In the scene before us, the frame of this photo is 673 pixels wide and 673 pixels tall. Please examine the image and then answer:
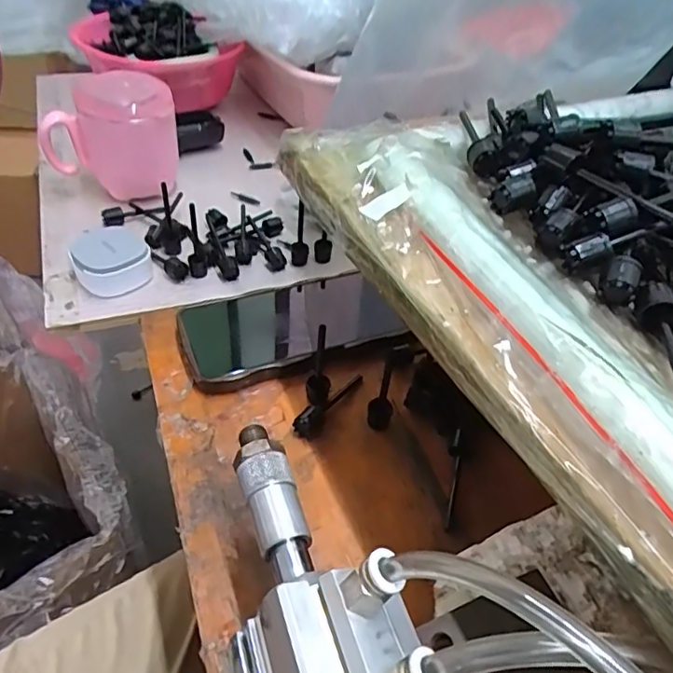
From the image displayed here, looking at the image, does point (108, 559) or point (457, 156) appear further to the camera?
point (108, 559)

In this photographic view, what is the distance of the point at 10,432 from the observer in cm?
74.5

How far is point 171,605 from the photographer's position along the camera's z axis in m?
0.42

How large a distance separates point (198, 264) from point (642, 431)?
35.7 centimetres

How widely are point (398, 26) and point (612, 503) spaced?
535 millimetres

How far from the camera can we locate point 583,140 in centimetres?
26.1

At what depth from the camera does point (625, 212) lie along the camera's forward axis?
226 millimetres

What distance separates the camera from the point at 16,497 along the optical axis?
0.82m

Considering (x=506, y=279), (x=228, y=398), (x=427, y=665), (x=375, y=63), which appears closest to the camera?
(x=427, y=665)

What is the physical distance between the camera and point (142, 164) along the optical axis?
0.53 m

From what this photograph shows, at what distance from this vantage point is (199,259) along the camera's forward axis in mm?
448

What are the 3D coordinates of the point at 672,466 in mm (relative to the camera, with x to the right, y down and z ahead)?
(93, 36, 155)

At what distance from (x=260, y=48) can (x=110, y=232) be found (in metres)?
0.27

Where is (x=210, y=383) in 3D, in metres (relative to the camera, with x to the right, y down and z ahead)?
(-0.081, 0.030, 0.358)

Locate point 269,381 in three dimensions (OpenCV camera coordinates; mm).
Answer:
(-44, 30, 372)

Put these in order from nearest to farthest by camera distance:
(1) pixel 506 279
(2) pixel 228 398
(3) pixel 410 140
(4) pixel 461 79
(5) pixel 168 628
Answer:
(1) pixel 506 279 < (3) pixel 410 140 < (2) pixel 228 398 < (5) pixel 168 628 < (4) pixel 461 79

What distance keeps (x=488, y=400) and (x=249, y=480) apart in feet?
0.36

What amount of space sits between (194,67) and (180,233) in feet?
0.72

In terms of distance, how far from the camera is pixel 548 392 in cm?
18.4

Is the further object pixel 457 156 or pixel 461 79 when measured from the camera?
pixel 461 79

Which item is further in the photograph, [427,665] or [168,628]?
[168,628]

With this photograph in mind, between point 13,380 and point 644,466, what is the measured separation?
74.3 centimetres

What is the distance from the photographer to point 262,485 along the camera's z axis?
0.24 m
